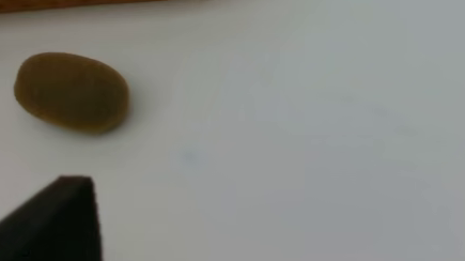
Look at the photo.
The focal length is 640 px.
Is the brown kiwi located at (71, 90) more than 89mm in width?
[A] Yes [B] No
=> B
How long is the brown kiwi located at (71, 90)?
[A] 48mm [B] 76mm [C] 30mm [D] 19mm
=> B
